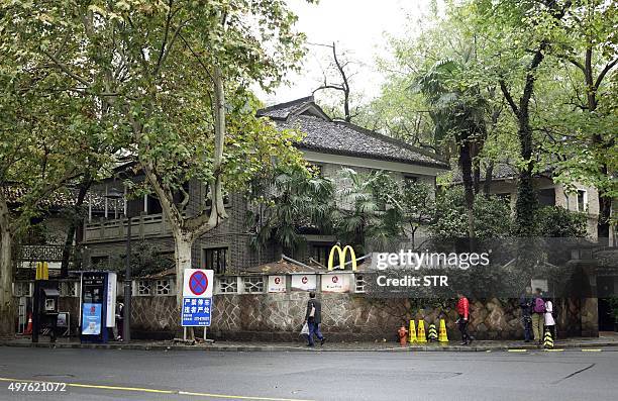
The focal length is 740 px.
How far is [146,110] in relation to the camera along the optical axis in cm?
2173

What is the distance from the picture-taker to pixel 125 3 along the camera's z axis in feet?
55.9

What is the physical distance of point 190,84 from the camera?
24.0 metres

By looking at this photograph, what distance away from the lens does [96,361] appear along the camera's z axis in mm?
18062

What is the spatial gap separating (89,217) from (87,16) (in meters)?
19.3

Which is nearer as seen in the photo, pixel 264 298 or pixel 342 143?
pixel 264 298

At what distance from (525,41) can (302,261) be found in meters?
12.8

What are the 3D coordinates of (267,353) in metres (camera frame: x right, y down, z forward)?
(-1.20, 4.35, 21.22)

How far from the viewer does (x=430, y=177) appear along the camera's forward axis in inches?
1503

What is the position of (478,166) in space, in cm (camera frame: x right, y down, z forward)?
(827, -168, 3638)

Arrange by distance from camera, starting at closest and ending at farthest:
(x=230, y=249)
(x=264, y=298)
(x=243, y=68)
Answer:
1. (x=243, y=68)
2. (x=264, y=298)
3. (x=230, y=249)

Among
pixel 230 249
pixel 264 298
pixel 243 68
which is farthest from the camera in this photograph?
pixel 230 249

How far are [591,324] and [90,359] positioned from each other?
17.7 metres

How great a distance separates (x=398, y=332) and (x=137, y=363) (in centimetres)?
958

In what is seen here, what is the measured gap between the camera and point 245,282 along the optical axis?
2562 centimetres

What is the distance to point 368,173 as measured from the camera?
112 feet

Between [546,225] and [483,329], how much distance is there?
24.0ft

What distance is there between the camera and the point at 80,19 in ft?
68.5

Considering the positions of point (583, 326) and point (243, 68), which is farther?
point (583, 326)

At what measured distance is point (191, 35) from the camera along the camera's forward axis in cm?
2123

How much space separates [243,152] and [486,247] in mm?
9441

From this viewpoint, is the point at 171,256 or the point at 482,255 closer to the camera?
the point at 482,255

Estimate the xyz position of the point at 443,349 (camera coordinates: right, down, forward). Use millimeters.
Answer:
(3986, 4418, 21984)
